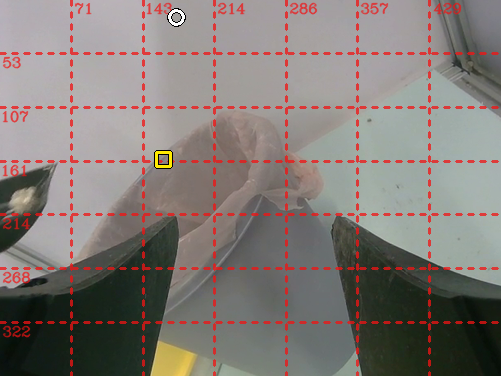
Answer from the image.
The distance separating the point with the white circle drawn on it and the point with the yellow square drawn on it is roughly 31.0 cm.
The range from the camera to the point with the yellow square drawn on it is 41.2 cm.
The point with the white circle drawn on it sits 56.8 cm from the camera.
